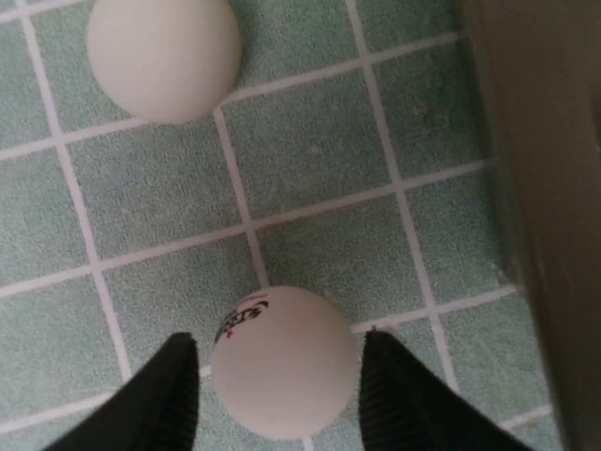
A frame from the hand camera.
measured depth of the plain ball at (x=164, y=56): 14 centimetres
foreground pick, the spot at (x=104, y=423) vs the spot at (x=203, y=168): the spot at (x=104, y=423)
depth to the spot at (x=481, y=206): 18 centimetres
